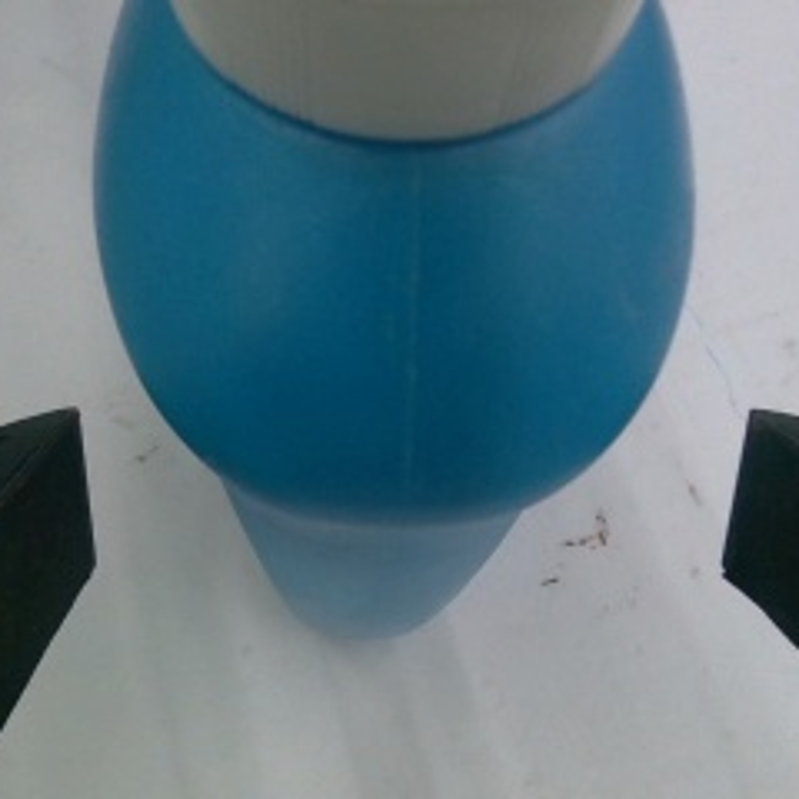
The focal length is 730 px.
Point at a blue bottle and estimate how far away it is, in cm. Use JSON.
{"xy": [391, 314], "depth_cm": 4.9}
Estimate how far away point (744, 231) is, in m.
0.245
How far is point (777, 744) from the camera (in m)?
0.189
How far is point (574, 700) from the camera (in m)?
0.194
